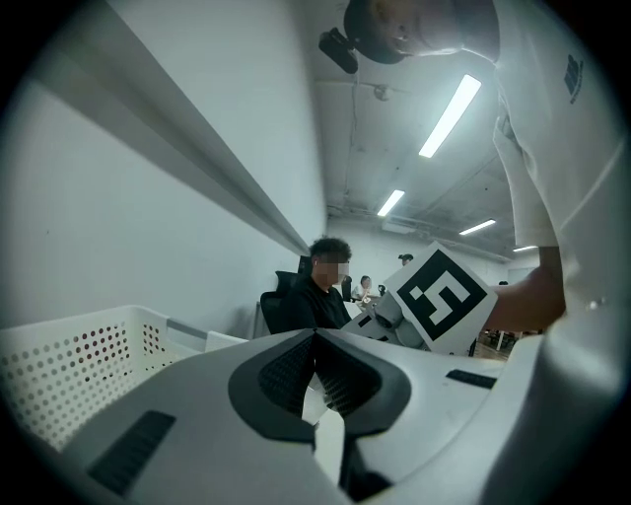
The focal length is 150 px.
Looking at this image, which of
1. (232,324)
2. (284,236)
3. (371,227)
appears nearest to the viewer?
(232,324)

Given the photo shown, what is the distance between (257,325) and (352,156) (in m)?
3.250

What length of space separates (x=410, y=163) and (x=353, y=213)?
253.5 cm

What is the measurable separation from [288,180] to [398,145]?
7.938 feet

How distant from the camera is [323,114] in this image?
1844 mm

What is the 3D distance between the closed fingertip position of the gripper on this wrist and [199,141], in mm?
720

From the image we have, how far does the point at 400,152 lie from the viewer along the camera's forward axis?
91.00 inches

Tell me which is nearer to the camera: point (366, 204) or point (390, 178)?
point (390, 178)

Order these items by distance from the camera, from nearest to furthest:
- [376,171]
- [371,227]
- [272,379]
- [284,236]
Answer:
[272,379] < [284,236] < [376,171] < [371,227]

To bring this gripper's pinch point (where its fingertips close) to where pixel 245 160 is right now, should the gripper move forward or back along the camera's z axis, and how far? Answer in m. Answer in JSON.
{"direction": "forward", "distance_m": 0.449}

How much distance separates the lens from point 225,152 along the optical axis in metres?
0.467

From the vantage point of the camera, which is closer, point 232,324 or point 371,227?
point 232,324

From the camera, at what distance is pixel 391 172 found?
2.865 meters

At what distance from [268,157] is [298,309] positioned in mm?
845

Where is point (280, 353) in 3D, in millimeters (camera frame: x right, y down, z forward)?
(-21, 54, 70)

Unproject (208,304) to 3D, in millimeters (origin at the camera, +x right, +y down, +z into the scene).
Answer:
(-566, 260, 639)

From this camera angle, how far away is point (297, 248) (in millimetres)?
2259

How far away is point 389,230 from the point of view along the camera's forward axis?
5.003 metres

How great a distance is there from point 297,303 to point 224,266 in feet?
1.556

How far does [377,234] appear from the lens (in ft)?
16.787

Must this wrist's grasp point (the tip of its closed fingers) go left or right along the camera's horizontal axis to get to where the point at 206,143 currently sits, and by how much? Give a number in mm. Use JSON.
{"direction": "left", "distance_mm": 436}

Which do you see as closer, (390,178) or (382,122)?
(382,122)

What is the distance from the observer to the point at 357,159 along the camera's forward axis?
2723 mm

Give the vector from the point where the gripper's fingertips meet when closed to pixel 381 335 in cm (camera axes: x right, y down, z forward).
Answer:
(5.5, 3.1, 2.4)

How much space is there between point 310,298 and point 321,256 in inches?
8.33

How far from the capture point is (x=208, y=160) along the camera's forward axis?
503 mm

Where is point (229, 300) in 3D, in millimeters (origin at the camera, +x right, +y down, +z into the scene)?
(-552, 288, 813)
